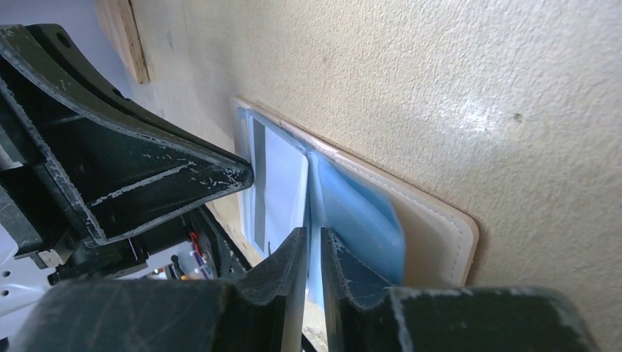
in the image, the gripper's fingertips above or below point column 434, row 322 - Above.
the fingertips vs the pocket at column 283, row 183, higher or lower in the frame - Lower.
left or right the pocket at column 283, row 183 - Left.
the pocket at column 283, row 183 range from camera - 161 millimeters.
